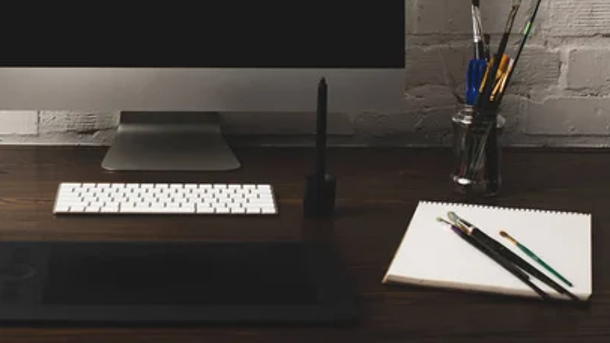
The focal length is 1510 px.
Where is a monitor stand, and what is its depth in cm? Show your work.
Location: (170, 143)
Opposite edges: (113, 142), (230, 148)
Apparent span = sqrt((230 - 113)^2 + (148 - 142)^2) = 117 px
Real span: about 16.4 cm
Depth = focal length * real span / apparent span = 1510 * 16.4 / 117 = 211.7 cm
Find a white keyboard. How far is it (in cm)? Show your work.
Location: (161, 197)
Opposite edges: (56, 197), (272, 200)
Apparent span = sqrt((272 - 56)^2 + (200 - 197)^2) = 216 px
Real span: about 27.5 cm
Depth = focal length * real span / apparent span = 1510 * 27.5 / 216 = 192.2 cm
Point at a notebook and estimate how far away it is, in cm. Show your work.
Location: (478, 268)
Opposite edges: (394, 254), (591, 247)
Apparent span = sqrt((591 - 394)^2 + (254 - 247)^2) = 197 px
Real span: about 22.8 cm
Depth = focal length * real span / apparent span = 1510 * 22.8 / 197 = 174.8 cm
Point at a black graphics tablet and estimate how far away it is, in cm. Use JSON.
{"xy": [164, 283], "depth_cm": 166.5}
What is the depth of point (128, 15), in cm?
202.8
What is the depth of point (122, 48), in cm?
202.7
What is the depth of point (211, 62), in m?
2.03
